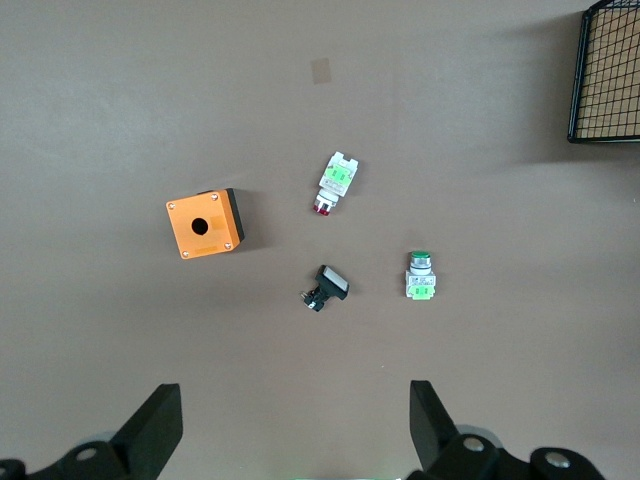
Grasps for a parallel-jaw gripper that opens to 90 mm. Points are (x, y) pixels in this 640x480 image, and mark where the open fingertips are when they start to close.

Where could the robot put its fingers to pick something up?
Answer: [[322, 290], [342, 269]]

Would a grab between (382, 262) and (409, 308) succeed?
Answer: No

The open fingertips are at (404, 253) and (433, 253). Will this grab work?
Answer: Yes

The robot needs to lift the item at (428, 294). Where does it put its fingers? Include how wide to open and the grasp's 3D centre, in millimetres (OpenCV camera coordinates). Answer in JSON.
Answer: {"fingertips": [[398, 273], [439, 273]], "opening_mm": 57, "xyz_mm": [136, 41, 552]}

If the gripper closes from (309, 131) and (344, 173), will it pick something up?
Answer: No

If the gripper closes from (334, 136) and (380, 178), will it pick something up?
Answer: No

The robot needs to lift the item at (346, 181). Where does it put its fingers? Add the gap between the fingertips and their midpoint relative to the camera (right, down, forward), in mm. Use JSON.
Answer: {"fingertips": [[315, 174], [352, 193]], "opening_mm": 56, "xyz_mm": [15, -82, 528]}

